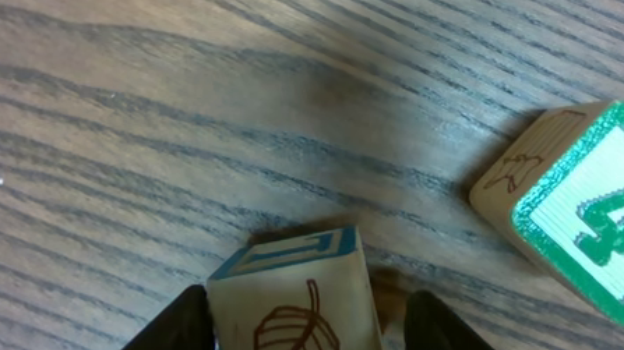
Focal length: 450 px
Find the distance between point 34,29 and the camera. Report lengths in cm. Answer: 11.9
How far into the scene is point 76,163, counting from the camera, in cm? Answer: 12.1
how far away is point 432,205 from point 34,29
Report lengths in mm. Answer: 114
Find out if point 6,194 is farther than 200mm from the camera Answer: nope
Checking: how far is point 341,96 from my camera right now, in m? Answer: 0.112
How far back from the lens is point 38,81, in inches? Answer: 4.7
